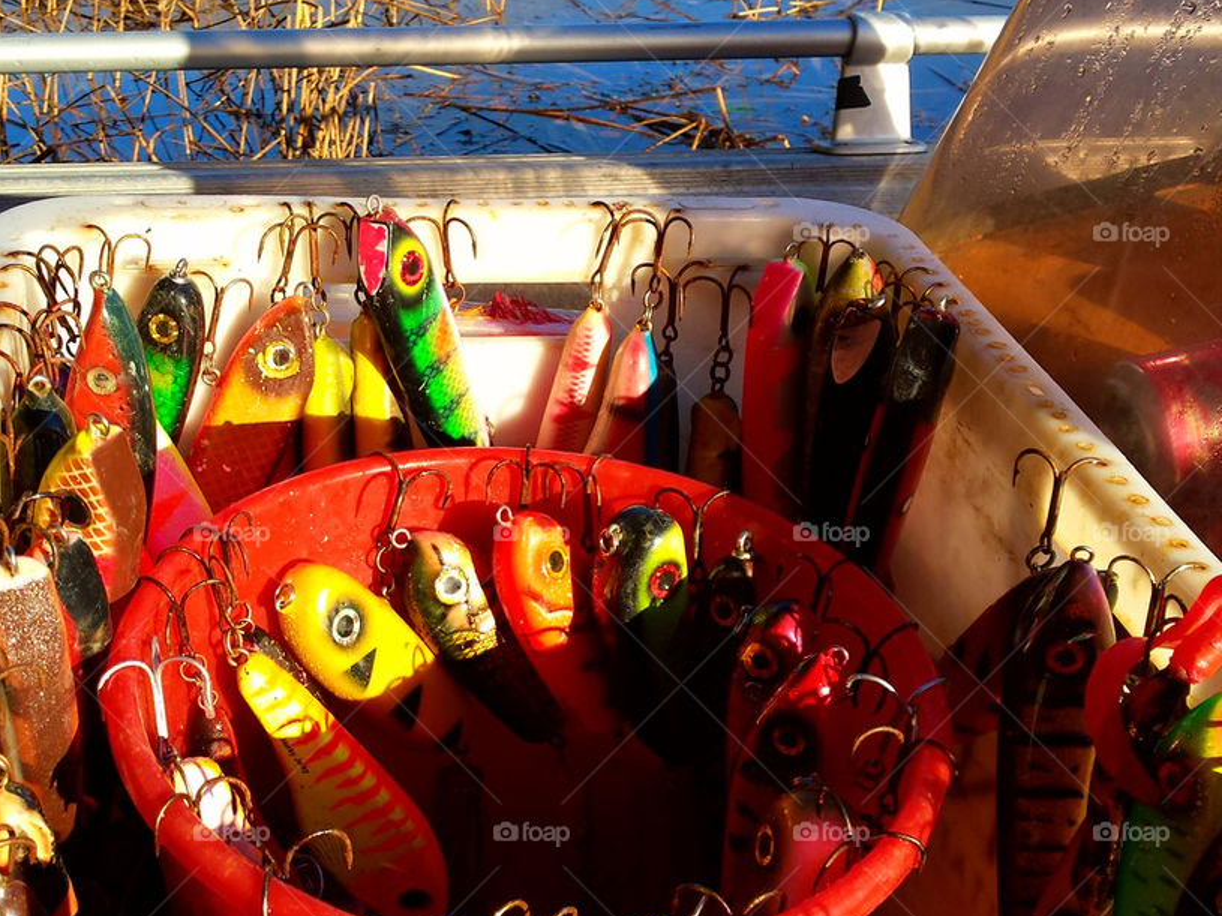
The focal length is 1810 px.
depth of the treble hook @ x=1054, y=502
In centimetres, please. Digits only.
59.0

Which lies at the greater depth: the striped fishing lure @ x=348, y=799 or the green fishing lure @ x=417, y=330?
green fishing lure

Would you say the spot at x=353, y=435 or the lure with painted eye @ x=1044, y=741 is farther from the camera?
spot at x=353, y=435

